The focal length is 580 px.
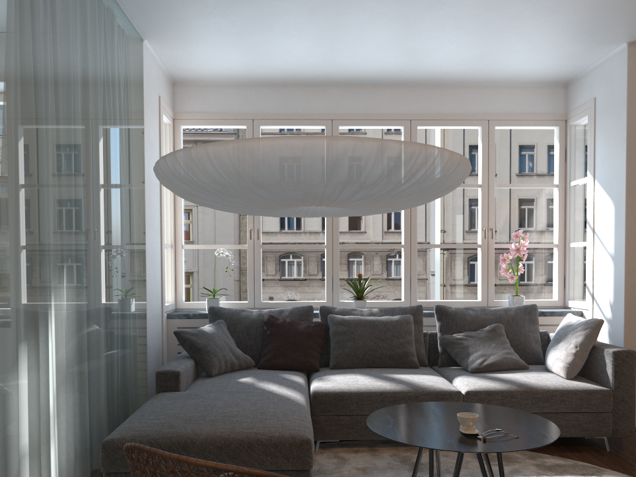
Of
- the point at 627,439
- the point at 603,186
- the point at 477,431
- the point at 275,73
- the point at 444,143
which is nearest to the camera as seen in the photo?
the point at 477,431

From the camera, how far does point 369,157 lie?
7.07ft

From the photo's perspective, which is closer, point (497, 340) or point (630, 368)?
point (630, 368)

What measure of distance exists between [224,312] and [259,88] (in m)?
2.02

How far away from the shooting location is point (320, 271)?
60.4 meters

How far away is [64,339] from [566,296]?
165 inches

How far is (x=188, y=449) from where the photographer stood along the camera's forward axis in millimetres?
2567

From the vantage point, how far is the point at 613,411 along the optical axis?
3.64 metres

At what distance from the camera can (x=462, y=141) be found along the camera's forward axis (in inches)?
2161

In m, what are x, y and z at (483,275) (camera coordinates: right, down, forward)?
(1.47, 0.33, 5.18)

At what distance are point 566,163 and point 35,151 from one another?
438 cm

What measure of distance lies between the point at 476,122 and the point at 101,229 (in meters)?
3.42

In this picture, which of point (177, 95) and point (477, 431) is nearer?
point (477, 431)

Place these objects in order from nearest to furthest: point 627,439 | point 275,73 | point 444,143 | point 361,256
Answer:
point 627,439 → point 275,73 → point 444,143 → point 361,256

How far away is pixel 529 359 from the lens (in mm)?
4401

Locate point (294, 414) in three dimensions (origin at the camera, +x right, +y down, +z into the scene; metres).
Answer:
(-0.12, 0.90, 2.92)

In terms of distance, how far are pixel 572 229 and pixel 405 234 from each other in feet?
44.6

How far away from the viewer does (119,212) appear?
141 inches

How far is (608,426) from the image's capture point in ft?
11.9

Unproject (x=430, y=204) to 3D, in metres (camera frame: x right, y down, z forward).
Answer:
(11.05, -3.29, 57.67)

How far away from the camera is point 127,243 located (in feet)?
12.2

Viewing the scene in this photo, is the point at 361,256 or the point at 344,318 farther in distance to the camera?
the point at 361,256

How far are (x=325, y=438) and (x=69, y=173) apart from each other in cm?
212
